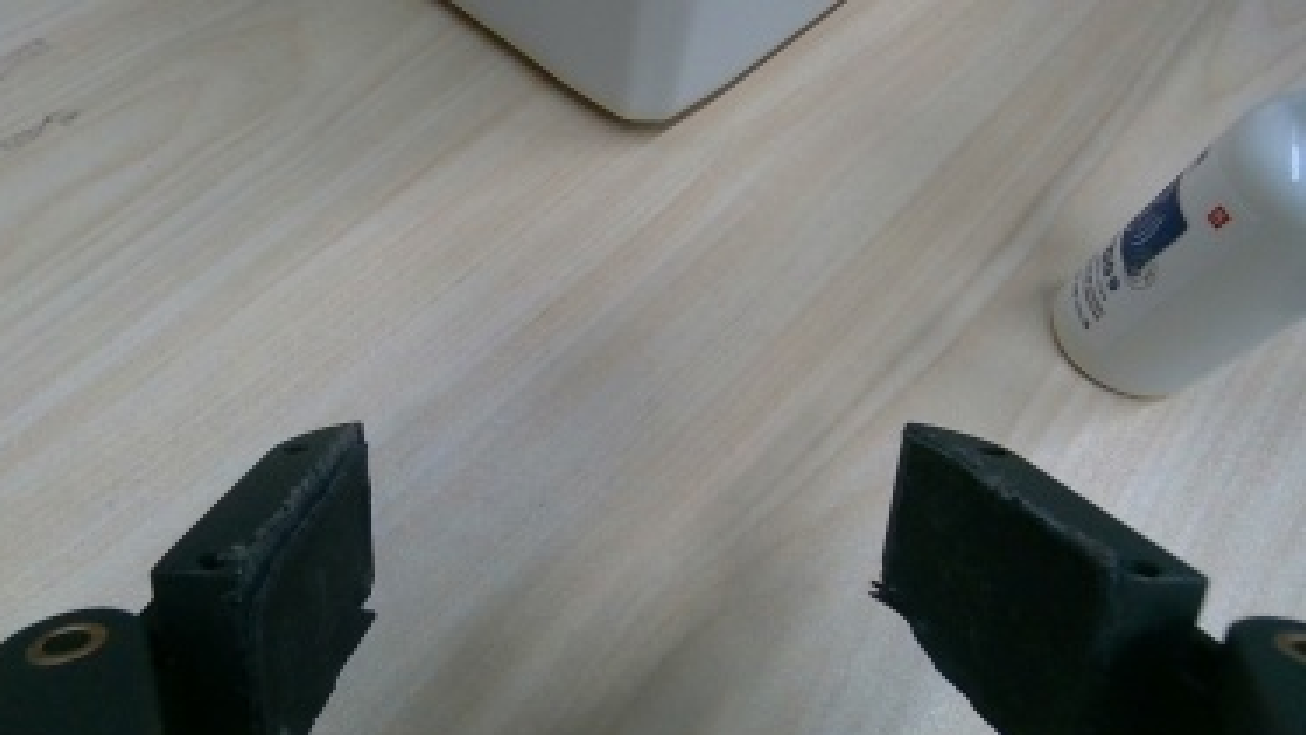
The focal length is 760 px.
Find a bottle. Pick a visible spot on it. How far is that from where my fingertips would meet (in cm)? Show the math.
Where the fingertips would meet: pixel (628, 471), depth ≈ 11.4 cm
Bottle: pixel (1174, 246), depth ≈ 12.7 cm
Ahead = object depth − fingertip depth = 12.7 − 11.4 = 1.3 cm
Right of the fingertips ≈ 9.4 cm
Down from the fingertips ≈ -3.7 cm
Distance = √(ahead² + right² + down²) = √(1.3² + 9.4² + (-3.7)²) = 10.2 cm
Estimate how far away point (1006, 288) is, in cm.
16.4
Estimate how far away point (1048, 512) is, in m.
0.074
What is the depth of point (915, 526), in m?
0.093
